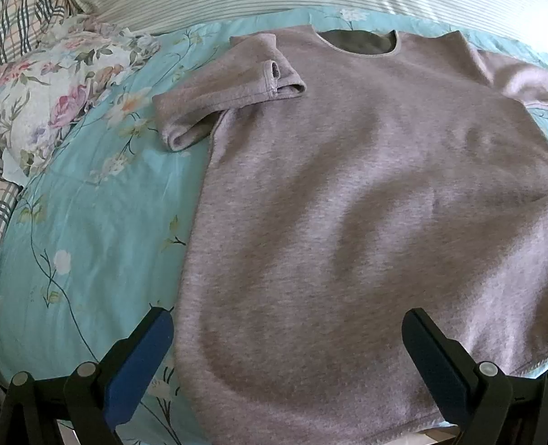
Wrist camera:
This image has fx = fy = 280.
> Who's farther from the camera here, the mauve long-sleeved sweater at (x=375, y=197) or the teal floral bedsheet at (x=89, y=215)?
teal floral bedsheet
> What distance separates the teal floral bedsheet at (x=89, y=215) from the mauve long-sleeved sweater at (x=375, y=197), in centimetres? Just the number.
28.9
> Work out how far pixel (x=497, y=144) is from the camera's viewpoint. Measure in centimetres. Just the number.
24.4
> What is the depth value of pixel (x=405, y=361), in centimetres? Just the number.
14.6
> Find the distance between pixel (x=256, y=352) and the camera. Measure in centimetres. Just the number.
16.4
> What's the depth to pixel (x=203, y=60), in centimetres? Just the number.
41.7
